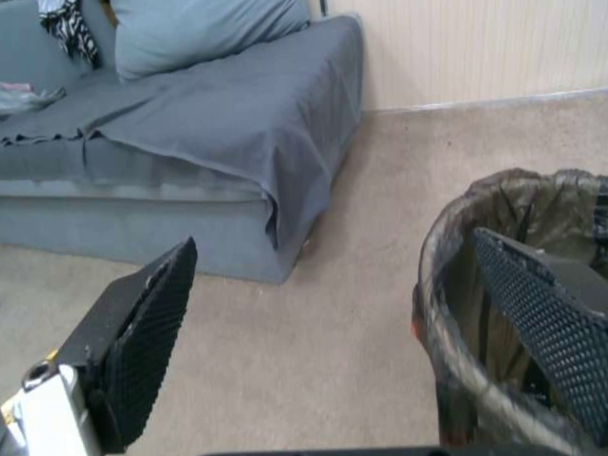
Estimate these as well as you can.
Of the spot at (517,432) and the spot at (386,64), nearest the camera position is the spot at (517,432).
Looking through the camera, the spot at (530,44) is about 40.0 in away.
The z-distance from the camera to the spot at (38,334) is 29.7 in.
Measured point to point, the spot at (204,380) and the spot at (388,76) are 39.7 in apart.
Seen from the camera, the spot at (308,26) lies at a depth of 42.0 in.
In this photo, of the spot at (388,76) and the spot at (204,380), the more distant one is the spot at (388,76).
